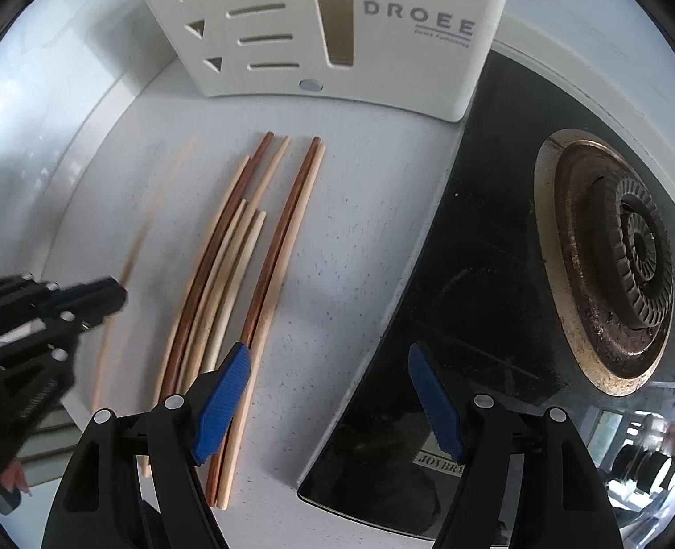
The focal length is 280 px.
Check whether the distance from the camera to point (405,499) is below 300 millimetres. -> yes
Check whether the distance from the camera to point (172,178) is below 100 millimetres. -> no
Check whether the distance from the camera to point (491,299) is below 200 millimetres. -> yes
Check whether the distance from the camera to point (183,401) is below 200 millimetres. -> yes
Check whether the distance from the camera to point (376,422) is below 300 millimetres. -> yes
